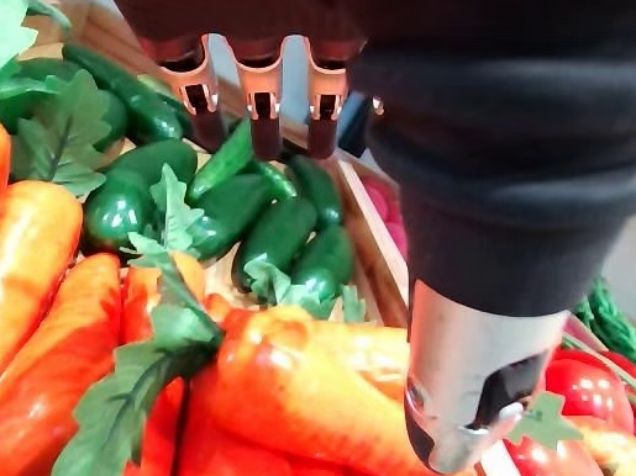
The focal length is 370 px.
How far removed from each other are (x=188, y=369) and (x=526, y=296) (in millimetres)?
106

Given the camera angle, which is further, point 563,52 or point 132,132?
point 132,132

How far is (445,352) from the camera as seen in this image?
0.237ft

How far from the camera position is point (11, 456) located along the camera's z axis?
101mm

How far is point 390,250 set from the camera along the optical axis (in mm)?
327

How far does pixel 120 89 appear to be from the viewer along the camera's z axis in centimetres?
36.4

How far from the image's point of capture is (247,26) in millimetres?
79

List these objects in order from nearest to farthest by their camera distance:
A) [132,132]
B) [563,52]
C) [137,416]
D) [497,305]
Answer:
[563,52]
[497,305]
[137,416]
[132,132]

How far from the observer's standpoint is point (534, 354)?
0.069 metres

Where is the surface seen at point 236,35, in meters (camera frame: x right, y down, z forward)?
(-0.018, -0.045, 0.083)

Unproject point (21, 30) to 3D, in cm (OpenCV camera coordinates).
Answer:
(-15.9, -11.2, 19.7)

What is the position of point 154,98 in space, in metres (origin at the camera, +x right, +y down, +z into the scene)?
(-0.166, -0.142, 0.378)

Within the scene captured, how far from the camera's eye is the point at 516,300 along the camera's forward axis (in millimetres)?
63

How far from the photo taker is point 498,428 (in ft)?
0.254

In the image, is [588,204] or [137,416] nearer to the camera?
[588,204]

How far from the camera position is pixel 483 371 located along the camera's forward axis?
0.071 meters

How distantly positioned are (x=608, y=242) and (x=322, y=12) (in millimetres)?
63

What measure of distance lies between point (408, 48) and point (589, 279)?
0.156 ft

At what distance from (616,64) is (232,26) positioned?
0.224 ft

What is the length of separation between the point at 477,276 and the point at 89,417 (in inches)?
3.97

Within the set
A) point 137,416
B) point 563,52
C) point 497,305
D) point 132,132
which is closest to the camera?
point 563,52
